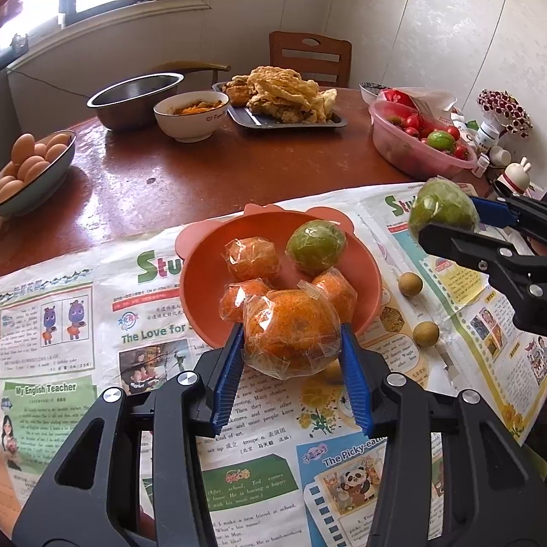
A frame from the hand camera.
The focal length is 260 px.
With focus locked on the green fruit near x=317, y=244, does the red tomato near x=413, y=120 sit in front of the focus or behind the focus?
behind the focus
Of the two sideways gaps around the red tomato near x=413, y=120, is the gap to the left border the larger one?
yes
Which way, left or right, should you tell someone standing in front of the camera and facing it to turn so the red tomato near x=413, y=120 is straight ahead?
left
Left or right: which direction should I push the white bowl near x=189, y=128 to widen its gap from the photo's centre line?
left
